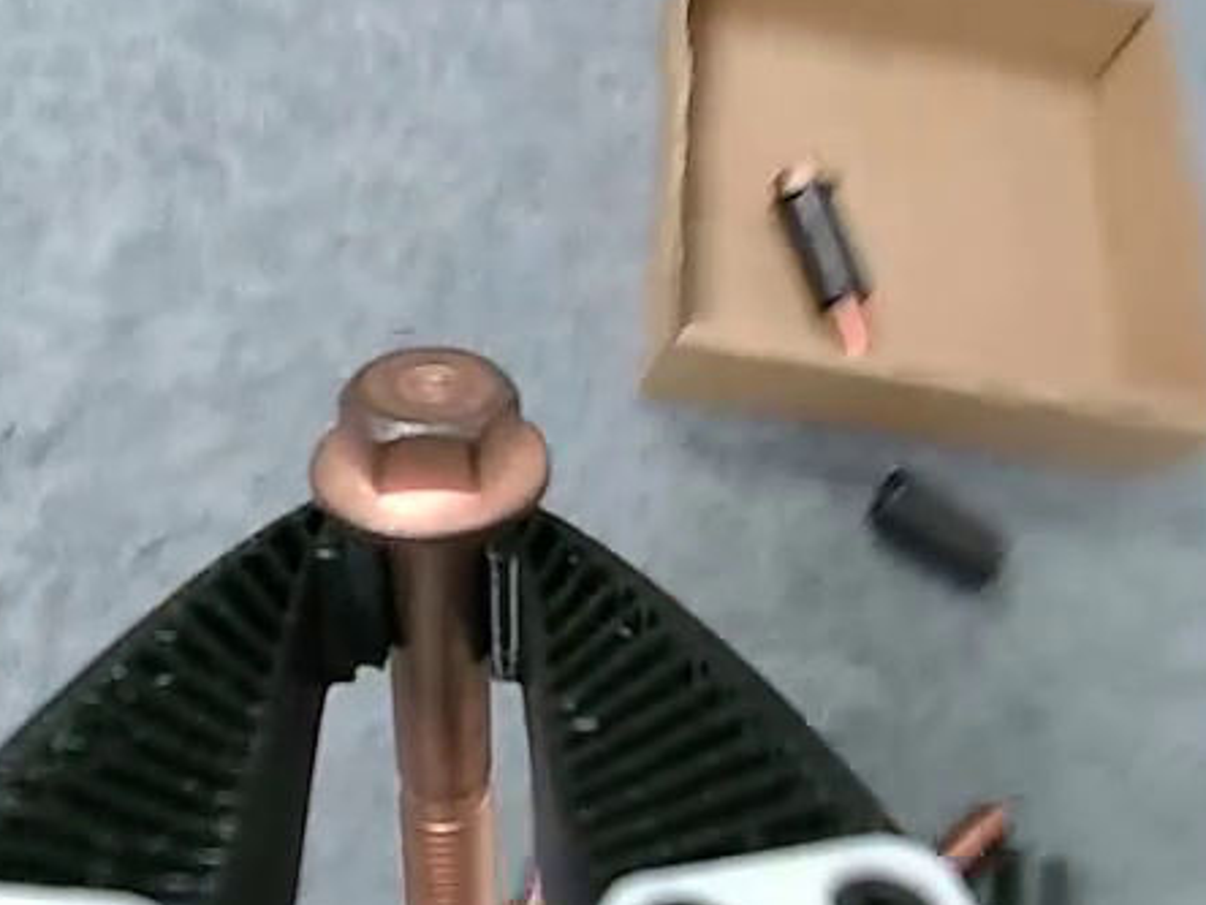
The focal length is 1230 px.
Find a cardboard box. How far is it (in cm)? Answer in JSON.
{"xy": [911, 400], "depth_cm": 32.5}
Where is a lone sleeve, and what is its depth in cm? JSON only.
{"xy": [935, 528], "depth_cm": 32.3}
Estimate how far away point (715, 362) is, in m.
0.32
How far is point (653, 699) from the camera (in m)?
0.10
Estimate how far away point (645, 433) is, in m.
0.34
